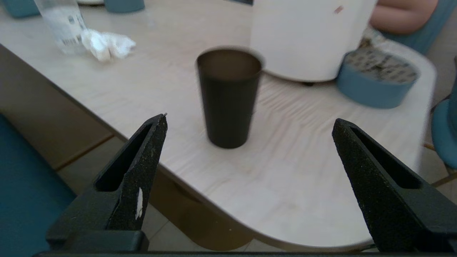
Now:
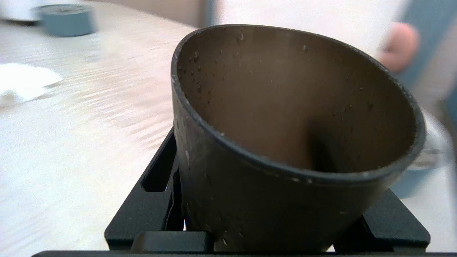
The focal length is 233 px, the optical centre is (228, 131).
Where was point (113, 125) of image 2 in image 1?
[181, 70]
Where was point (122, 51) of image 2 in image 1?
[172, 21]
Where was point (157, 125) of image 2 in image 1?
hidden
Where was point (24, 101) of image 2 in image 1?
[118, 58]
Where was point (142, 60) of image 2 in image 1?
[188, 27]
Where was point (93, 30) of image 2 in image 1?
[144, 6]
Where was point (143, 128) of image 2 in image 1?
hidden
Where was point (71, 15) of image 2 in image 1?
out of view
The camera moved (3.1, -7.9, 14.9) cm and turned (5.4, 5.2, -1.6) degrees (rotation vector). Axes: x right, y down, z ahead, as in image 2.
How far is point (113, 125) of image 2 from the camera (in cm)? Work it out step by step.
In image 1: (181, 70)
Lens distortion: small
With the camera's turn undone = (181, 70) rotated by (-5.4, -5.2, 1.6) degrees = (161, 90)
Shift in x = 161 - 113 = 48 px
Pixels from centre = 161 - 228 = -67 px
Depth = (focal length * move right - pixels from centre * move ahead) / shift = (233 * 3.1 - (-67) * 14.9) / 48 = (722.3 - (-998.3)) / 48 = 1720.6 / 48 = 35.8 cm
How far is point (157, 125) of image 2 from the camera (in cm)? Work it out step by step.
In image 1: hidden, so can't triangulate
Depth by eye: about 35.8 cm
